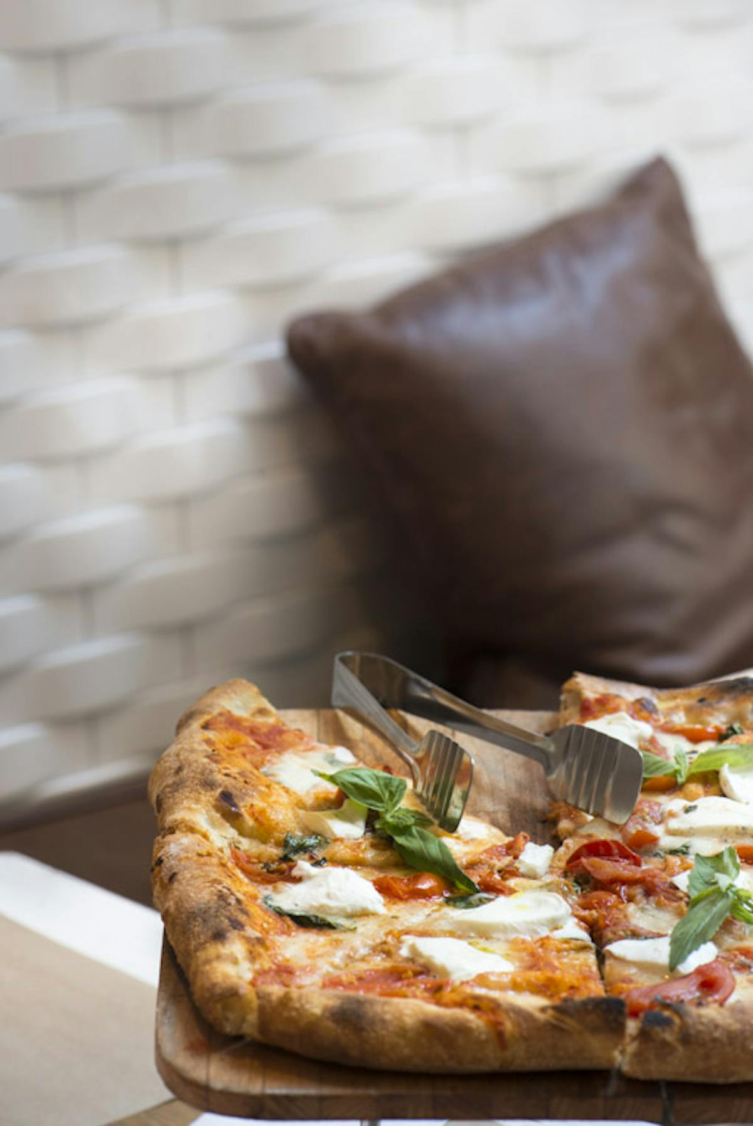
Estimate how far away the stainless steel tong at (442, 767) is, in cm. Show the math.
Opposite edges: (331, 701), (636, 807)
True span ≈ 16.8 cm
Span in pixels = √((636 - 331)² + (807 - 701)²) = 323 px
Focal length ≈ 3100 px
Distance = focal length × true span / span in pixels = 3100 × 16.8 / 323 = 161.2 cm
